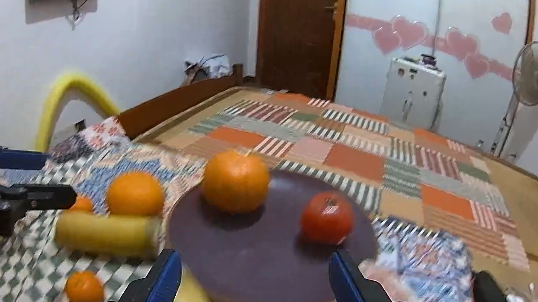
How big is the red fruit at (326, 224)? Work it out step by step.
True size ≈ 4.6 cm
Edge pixels: (323, 243), (332, 192)
Size in the image = √((332 − 323)² + (243 − 192)²) = 52 px
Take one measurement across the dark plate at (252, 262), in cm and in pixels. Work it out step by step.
True size ≈ 12.4 cm
Edge pixels: (168, 242), (307, 244)
Size in the image = √((307 − 168)² + (244 − 242)²) = 139 px
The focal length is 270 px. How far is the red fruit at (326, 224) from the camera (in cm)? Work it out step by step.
Depth = focal length × true size ÷ size in the image = 270 × 4.6 ÷ 52 = 23.9 cm
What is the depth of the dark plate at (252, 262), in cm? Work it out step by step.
Depth = focal length × true size ÷ size in the image = 270 × 12.4 ÷ 139 = 24.1 cm
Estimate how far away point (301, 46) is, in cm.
240.8
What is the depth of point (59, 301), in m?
0.177
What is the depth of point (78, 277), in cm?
17.3
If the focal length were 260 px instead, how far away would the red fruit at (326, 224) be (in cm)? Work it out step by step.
Depth = focal length × true size ÷ size in the image = 260 × 4.6 ÷ 52 = 23.0 cm
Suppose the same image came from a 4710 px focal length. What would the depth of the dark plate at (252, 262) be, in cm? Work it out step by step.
Depth = focal length × true size ÷ size in the image = 4710 × 12.4 ÷ 139 = 420.2 cm
